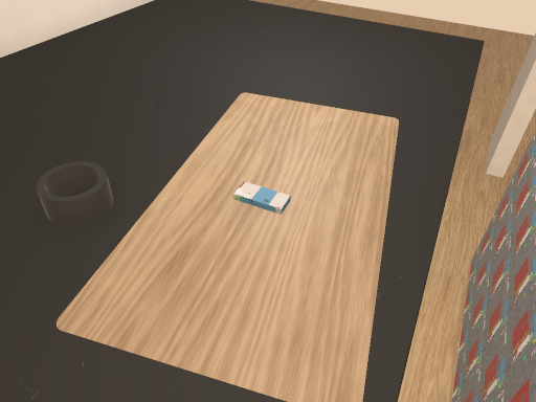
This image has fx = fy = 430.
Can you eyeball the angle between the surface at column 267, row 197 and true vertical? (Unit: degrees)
90 deg
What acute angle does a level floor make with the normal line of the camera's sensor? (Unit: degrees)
39 deg
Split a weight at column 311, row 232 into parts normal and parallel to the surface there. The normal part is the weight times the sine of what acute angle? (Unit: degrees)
90 deg
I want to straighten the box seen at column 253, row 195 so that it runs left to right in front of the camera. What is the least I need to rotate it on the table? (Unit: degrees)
24 deg
